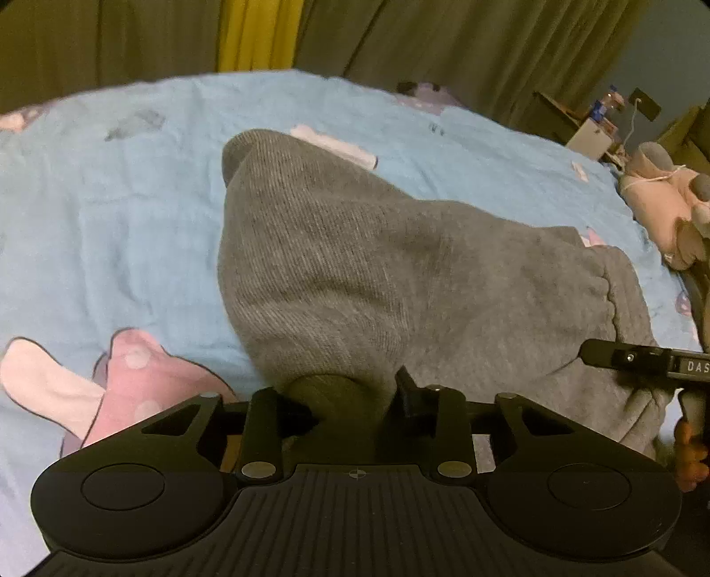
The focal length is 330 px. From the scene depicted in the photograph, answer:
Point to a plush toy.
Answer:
[666, 208]

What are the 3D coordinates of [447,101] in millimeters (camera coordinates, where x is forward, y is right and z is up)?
(1037, 337, 700)

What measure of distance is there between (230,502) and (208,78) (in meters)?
0.423

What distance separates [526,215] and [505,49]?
3.609ft

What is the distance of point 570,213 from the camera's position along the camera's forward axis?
38.2 cm

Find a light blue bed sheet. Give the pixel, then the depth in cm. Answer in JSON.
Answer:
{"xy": [111, 213], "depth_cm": 17.6}

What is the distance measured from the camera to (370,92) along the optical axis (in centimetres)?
41.5

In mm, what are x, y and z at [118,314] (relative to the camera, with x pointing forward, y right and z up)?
(146, -130, -13)

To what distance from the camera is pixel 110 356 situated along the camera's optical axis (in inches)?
5.23

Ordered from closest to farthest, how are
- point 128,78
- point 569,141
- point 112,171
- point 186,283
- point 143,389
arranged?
point 143,389 < point 186,283 < point 112,171 < point 128,78 < point 569,141

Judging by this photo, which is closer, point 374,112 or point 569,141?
point 374,112

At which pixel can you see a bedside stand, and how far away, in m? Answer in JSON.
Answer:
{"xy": [590, 132], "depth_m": 0.870}

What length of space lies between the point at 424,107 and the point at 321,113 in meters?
0.216

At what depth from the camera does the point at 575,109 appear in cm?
111.7

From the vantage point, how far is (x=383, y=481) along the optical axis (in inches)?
2.25

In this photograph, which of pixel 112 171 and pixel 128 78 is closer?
pixel 112 171

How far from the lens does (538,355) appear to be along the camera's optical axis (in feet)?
0.560

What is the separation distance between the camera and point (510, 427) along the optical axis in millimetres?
72

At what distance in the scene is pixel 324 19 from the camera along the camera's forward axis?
2.526ft

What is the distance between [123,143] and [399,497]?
0.311m
